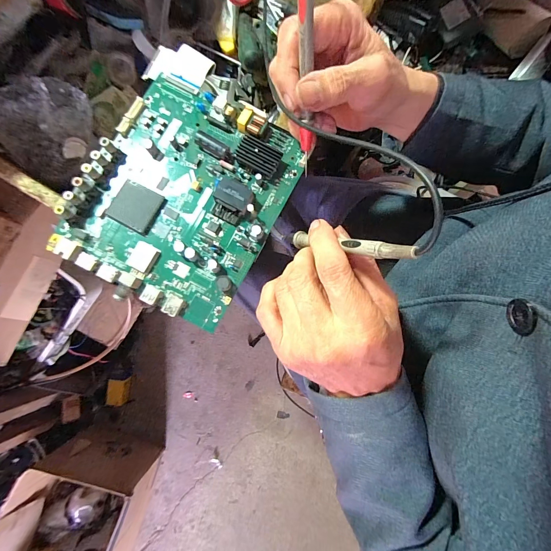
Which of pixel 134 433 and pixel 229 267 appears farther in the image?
pixel 134 433

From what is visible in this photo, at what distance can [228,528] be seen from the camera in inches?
35.10

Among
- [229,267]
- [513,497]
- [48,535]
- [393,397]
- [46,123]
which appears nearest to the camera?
[513,497]

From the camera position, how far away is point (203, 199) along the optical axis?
27.1 centimetres

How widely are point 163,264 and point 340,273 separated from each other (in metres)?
0.165

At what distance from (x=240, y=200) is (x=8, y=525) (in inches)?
39.66

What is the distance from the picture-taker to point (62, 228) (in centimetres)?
26.5

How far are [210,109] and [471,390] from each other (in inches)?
12.36

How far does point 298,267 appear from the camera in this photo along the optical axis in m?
0.198

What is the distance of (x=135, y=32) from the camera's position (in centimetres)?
34.6

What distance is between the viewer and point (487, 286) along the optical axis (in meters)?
0.224

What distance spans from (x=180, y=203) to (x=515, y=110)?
325 mm

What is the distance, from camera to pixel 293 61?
197 mm

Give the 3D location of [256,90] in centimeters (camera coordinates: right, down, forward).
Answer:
(-2.6, -25.3, 40.0)

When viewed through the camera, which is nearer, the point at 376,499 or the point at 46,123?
the point at 376,499

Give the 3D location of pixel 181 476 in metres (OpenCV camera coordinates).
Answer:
(-0.294, 0.626, 0.914)

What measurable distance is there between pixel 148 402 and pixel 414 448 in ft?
3.085

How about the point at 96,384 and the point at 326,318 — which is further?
the point at 96,384

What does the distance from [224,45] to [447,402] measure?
0.463 meters

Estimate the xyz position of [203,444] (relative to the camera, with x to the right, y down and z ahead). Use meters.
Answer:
(-0.226, 0.534, 0.926)

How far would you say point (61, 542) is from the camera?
776 millimetres

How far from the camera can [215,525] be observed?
0.890 meters

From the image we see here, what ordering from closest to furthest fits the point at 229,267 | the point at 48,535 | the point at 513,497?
1. the point at 513,497
2. the point at 229,267
3. the point at 48,535
